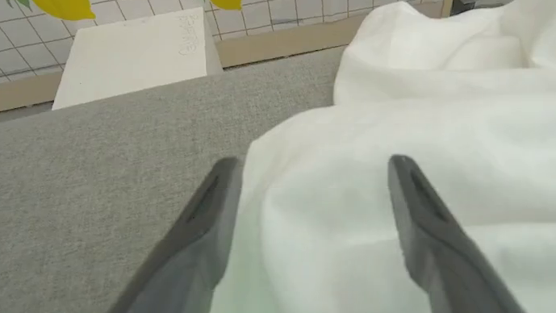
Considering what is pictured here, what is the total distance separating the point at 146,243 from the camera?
0.520ft

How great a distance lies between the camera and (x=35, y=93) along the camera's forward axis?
2.554 feet

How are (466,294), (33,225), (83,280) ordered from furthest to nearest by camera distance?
(33,225) > (83,280) > (466,294)

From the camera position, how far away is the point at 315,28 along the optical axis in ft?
2.509

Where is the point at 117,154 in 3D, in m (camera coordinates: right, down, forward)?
(-0.078, -0.001, 0.196)

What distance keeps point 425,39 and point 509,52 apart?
44mm

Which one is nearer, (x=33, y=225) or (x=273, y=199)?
(x=273, y=199)

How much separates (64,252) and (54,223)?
0.058 feet

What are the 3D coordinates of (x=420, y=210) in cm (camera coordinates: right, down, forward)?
(3.1, 1.2, 8.7)

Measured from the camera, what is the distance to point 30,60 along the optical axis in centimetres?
72.0

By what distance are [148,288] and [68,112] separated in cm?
19.2

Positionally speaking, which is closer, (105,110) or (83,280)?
(83,280)

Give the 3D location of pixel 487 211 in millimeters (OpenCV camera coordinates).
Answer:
(68, 18, 125)

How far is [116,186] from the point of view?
18.1 centimetres

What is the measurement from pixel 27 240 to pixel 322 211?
12.6 cm

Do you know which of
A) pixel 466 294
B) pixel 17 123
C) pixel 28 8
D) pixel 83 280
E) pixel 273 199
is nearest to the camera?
pixel 466 294

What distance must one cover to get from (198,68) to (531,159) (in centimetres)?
51.4

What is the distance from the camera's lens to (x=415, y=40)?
21.0 centimetres

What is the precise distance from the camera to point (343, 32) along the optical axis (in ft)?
2.556

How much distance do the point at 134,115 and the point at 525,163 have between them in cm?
18.4

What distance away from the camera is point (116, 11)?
67.8 centimetres

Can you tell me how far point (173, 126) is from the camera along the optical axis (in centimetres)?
20.4

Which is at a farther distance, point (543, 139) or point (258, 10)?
point (258, 10)
